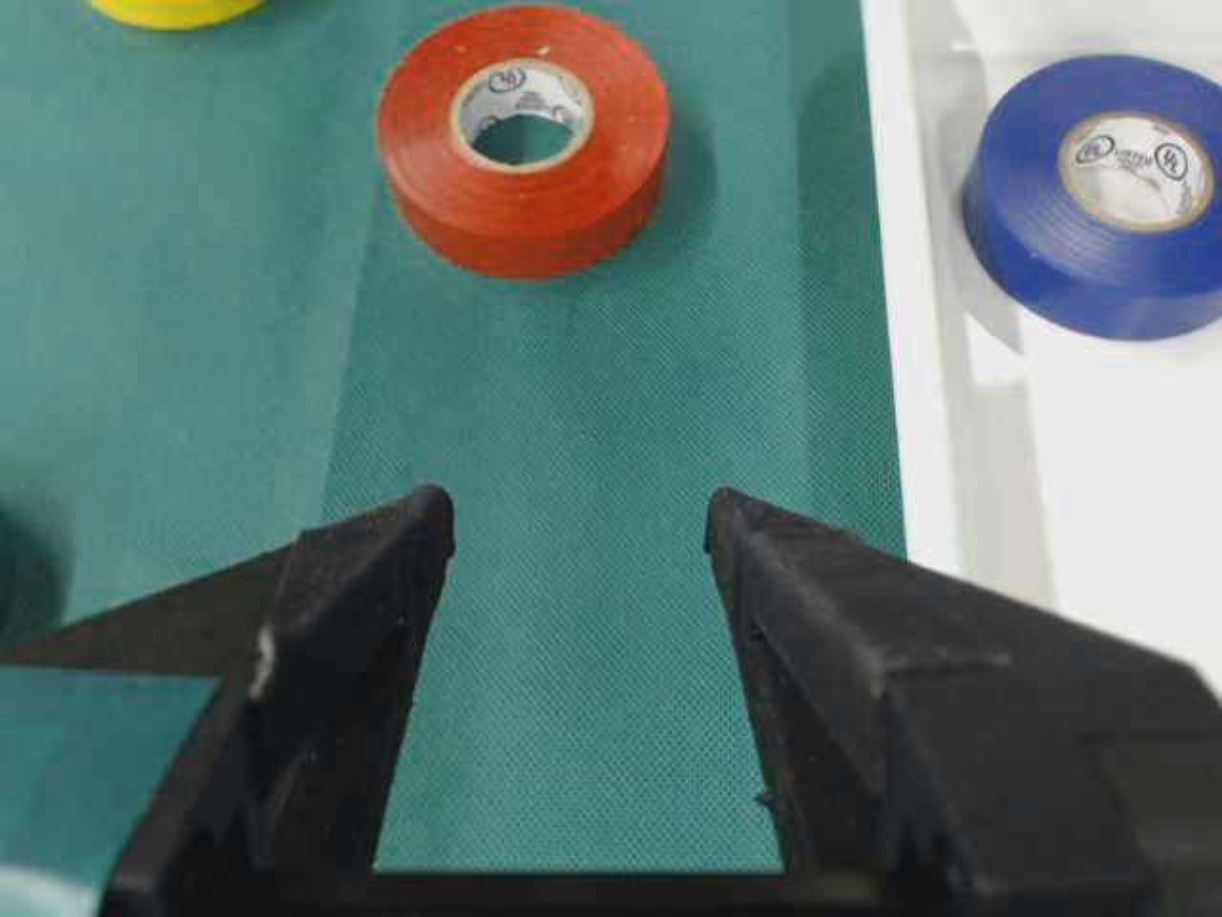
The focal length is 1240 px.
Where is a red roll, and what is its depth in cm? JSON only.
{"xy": [548, 218], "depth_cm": 30.1}
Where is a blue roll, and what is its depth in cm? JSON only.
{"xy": [1093, 199], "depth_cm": 32.1}
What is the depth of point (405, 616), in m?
0.130
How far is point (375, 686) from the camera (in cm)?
12.9
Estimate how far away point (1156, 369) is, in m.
0.301
